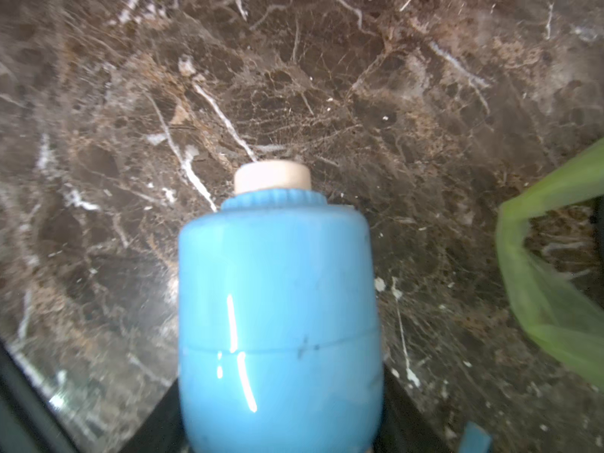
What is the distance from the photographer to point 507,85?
7.04 inches

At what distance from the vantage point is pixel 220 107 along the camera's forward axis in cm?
18.2

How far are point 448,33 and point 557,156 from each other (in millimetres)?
104

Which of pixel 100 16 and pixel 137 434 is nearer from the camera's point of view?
pixel 137 434

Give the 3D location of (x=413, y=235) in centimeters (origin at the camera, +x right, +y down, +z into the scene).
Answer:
(7.2, 0.6, 17.2)

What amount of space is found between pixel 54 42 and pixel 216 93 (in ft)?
0.478

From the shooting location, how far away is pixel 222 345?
0.203 feet

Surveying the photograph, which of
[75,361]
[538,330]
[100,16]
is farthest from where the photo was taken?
[100,16]

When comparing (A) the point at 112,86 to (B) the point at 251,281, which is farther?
(A) the point at 112,86

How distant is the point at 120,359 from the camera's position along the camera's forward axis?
6.66 inches

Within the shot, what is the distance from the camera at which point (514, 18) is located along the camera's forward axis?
18.3cm

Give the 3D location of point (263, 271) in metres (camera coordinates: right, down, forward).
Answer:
(-0.010, 0.010, 0.062)

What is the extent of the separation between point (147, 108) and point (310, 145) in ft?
0.414

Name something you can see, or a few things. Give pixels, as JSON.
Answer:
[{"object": "blue canister", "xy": [277, 306]}]

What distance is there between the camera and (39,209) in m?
0.180

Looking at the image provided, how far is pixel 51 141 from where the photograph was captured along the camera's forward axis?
18.4 cm

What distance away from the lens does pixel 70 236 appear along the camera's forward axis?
0.177 metres

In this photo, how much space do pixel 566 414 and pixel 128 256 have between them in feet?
0.960
